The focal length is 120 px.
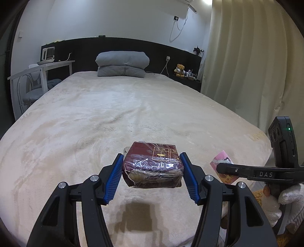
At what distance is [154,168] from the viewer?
0.099 metres

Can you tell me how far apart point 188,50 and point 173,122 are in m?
2.213

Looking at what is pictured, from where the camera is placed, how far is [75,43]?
1145 millimetres

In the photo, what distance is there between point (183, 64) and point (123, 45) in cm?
117.2

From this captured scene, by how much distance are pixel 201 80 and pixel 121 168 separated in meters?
2.318

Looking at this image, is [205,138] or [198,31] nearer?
[205,138]

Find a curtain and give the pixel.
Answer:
(253, 67)

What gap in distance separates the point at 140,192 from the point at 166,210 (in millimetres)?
63

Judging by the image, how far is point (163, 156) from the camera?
110 mm

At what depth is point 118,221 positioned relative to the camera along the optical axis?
0.483 ft

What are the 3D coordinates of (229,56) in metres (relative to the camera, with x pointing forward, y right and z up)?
(1.286, 1.189, 1.087)

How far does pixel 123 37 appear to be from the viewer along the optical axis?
1.423 metres

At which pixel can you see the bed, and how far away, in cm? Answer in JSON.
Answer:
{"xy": [114, 118], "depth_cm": 39.9}

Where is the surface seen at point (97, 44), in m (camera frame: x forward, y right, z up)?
(1.309, -0.838, 1.255)

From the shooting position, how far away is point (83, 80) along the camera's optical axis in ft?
3.082

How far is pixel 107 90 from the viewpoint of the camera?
721 millimetres

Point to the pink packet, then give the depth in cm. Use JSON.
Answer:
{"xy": [221, 154], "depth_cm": 18.0}

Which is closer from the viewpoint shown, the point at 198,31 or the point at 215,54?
the point at 215,54

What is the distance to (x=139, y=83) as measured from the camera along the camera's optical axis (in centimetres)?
103.3
